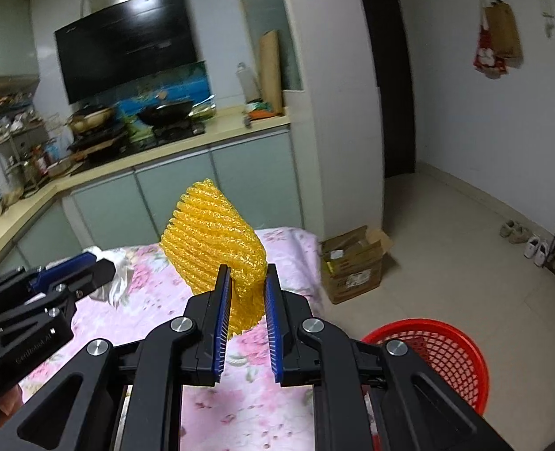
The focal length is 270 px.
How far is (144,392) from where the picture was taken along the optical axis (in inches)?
1.89

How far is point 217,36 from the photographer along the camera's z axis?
1347 mm

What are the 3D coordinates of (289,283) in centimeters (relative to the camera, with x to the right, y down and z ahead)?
(2.0, 9.2, 42.8)

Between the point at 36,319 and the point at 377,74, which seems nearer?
the point at 36,319

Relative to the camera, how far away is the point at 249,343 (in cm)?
33.7

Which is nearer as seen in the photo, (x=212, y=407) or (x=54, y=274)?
(x=54, y=274)

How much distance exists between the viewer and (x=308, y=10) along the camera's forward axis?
0.74 m

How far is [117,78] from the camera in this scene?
3.933 ft

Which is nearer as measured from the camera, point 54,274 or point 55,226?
point 54,274

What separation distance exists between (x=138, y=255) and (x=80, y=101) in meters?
1.34

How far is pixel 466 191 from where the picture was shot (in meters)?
1.77

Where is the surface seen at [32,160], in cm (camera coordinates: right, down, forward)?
(-132.5, -33.4, 99.8)

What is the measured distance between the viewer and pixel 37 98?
110.4 centimetres

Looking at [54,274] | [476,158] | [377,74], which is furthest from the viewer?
[377,74]

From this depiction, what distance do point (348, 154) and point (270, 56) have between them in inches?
22.31

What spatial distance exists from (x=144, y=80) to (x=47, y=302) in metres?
1.69

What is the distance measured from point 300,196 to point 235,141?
434 mm

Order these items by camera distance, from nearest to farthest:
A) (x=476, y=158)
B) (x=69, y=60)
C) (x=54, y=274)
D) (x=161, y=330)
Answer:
(x=161, y=330) < (x=54, y=274) < (x=69, y=60) < (x=476, y=158)

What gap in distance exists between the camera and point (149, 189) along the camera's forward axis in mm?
1154

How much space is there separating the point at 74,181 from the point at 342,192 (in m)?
1.24

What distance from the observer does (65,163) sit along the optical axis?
3.883ft

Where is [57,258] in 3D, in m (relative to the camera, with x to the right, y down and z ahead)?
(-0.967, 0.167, 0.913)

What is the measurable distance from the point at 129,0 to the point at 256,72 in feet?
3.07
